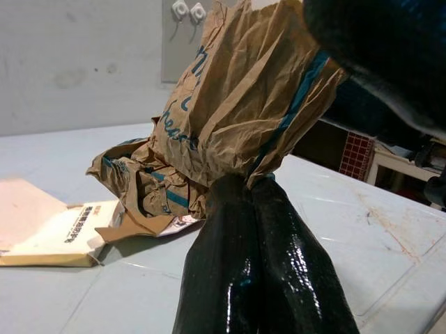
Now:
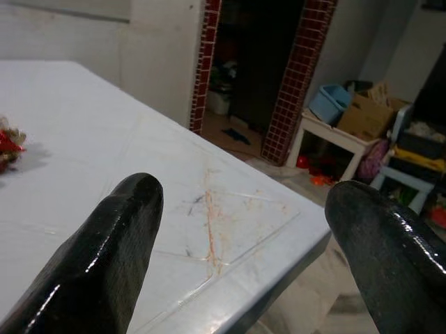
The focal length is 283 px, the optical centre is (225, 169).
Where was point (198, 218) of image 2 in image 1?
[377, 226]
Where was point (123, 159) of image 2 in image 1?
[292, 188]
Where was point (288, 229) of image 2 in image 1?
out of view
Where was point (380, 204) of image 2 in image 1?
on the gripper
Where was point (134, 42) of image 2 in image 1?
hidden
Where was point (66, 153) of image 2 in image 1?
hidden
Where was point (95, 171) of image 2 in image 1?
hidden
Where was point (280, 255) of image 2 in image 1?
out of view
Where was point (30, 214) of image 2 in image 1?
hidden
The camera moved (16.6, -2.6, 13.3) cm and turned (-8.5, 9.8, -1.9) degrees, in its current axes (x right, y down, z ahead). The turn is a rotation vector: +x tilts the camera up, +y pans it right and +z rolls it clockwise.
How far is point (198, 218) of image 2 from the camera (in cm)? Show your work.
Same point in image 1: (377, 226)
Lens distortion: small
Without the rotation = (377, 226) rotated by (8.5, -9.8, 1.9) degrees = (316, 185)
Disparity in x = 316 - 198 = 118 px
Pixels from centre = 316 - 225 = 91 px
Depth = (focal length × move right - pixels from centre × move ahead) / disparity = (283 × 16.6 - 91 × 13.3) / 118 = (4697.8 - 1210.3) / 118 = 3487.5 / 118 = 29.6 cm
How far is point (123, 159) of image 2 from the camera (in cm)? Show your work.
Same point in image 1: (292, 188)
Lens distortion: small
Without the rotation = (292, 188) rotated by (8.5, -9.8, 1.9) degrees = (242, 147)
Disparity in x = 242 - 123 = 119 px
Pixels from centre = 242 - 225 = 17 px
Depth = (focal length × move right - pixels from centre × move ahead) / disparity = (283 × 16.6 - 17 × 13.3) / 119 = (4697.8 - 226.1) / 119 = 4471.7 / 119 = 37.6 cm
